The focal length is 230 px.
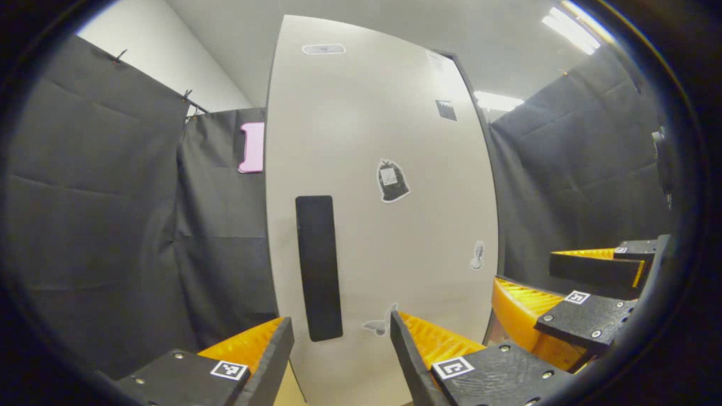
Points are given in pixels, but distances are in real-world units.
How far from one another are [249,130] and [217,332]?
3.911ft

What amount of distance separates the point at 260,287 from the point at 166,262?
46.0 centimetres

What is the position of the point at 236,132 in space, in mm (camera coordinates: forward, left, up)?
(1038, 670, 441)

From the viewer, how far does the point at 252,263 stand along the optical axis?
33.84 inches

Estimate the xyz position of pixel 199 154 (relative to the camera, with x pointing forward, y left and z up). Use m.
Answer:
(0.931, 0.832, 0.285)

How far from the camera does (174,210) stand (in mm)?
780

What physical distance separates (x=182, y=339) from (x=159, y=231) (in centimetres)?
59.6

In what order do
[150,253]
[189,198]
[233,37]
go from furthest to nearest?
1. [233,37]
2. [189,198]
3. [150,253]

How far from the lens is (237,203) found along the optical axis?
923 mm

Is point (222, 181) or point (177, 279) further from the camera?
point (222, 181)

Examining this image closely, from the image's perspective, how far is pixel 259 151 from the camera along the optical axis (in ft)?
3.404

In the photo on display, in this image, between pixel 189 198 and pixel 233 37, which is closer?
pixel 189 198

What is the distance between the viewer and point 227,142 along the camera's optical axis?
1.004m

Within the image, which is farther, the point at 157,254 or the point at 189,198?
the point at 189,198

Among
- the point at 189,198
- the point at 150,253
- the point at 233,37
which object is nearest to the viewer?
the point at 150,253

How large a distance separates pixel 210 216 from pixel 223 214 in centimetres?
6.2

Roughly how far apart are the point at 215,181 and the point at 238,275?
1.686 feet

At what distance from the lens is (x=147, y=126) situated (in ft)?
2.117

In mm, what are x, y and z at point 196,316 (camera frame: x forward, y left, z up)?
(692, 720, -601)

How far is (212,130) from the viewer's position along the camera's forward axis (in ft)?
3.288

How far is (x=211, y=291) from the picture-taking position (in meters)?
0.769

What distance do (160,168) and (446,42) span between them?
2.591m

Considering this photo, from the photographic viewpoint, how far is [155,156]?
2.351ft
